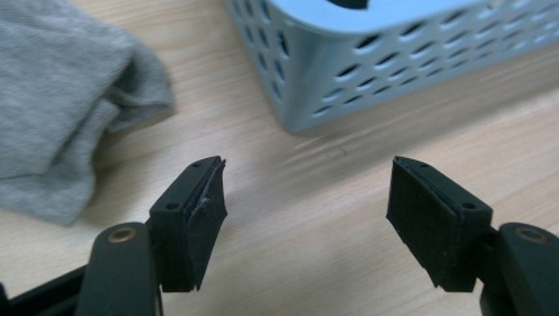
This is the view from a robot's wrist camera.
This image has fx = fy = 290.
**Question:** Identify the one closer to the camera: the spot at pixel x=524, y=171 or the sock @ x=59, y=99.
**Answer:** sock @ x=59, y=99

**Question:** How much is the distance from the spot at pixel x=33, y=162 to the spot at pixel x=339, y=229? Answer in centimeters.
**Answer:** 12.5

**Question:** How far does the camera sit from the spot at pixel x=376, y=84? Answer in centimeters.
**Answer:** 11.5

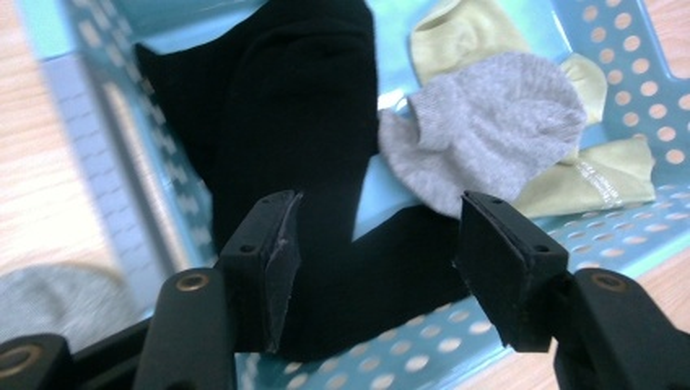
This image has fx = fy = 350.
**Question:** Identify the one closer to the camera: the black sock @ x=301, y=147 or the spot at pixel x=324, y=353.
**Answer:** spot at pixel x=324, y=353

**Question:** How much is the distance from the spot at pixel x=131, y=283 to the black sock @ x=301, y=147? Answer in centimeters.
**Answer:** 10.7

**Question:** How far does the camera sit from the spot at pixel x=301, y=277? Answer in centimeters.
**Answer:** 18.0

